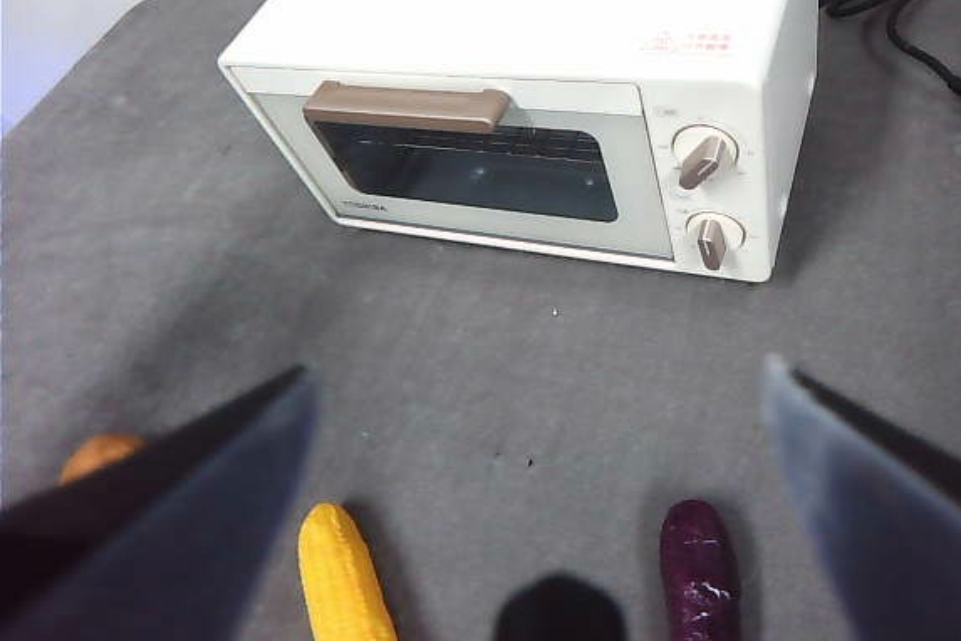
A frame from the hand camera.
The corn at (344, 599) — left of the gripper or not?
yes

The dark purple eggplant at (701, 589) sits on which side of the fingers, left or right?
right

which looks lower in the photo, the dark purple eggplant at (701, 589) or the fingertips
the dark purple eggplant at (701, 589)

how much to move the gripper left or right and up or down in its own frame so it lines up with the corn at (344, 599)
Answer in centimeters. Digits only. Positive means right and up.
[-11.4, -27.0]

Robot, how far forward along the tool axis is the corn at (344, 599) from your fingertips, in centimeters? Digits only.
20.6

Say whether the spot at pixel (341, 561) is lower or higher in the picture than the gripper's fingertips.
lower

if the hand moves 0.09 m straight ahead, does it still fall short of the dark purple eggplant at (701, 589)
yes

